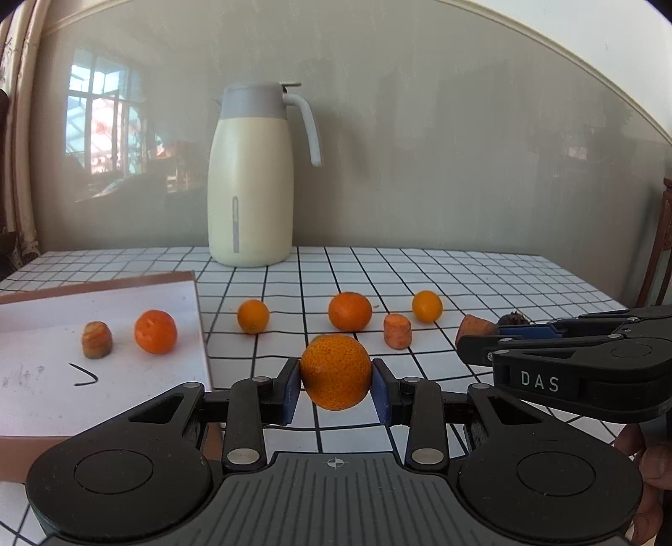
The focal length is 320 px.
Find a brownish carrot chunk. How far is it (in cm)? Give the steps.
Location: (397, 334)
Edge pixels: (397, 313), (397, 349)
Size in the image = 349 - 313 = 36 px
Physical size ≈ 3.4 cm
Depth = focal length × physical size / size in the image = 320 × 3.4 / 36 = 30.2 cm
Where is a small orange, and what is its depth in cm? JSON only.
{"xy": [155, 326], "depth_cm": 23.2}
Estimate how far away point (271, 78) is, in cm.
46.1
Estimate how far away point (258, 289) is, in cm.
38.9
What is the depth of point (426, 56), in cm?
46.8
